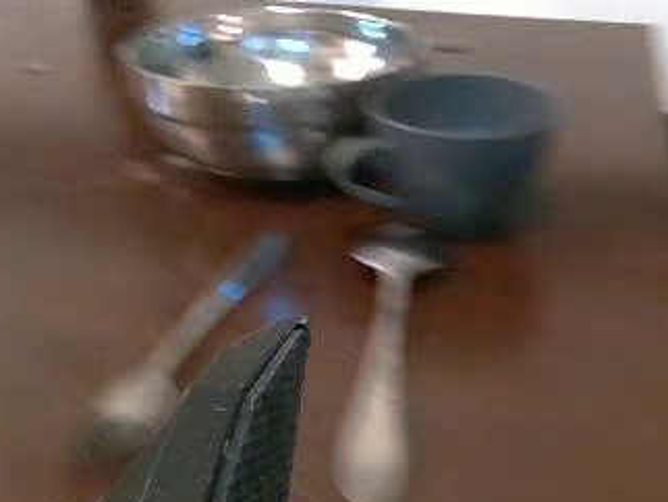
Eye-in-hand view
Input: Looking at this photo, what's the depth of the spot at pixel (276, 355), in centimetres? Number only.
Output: 9.9
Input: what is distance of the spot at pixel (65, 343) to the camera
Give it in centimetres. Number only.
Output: 35.5
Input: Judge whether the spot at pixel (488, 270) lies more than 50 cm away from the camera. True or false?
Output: false
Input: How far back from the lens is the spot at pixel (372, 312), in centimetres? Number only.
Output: 36.7
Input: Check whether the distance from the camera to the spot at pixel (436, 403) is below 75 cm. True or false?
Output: true
